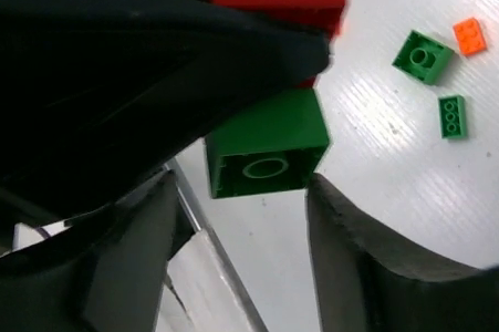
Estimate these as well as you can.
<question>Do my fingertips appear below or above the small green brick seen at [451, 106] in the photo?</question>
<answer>Below.</answer>
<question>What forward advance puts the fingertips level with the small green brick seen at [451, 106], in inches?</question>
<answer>5.6 inches.</answer>
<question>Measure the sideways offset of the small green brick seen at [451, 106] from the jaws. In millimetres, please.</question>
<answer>153 millimetres to the right.</answer>
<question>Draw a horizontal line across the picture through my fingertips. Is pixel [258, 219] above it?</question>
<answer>No.</answer>
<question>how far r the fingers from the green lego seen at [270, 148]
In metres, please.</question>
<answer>0.038 metres.</answer>
